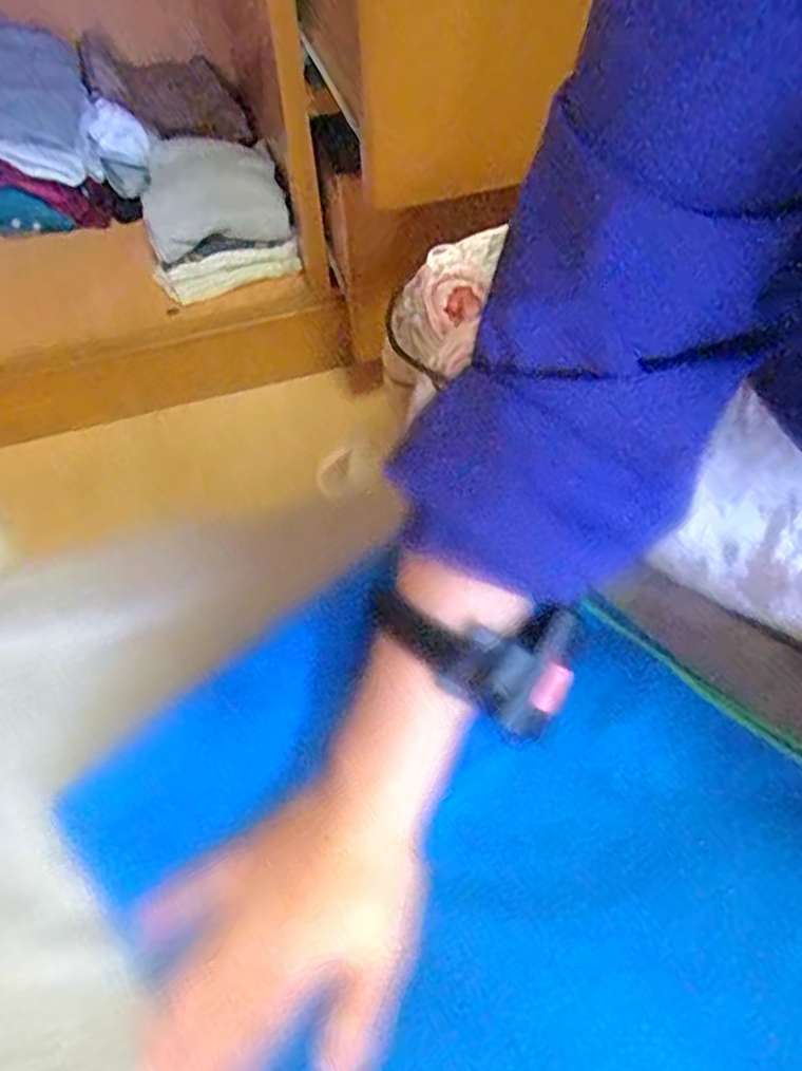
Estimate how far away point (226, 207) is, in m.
1.028
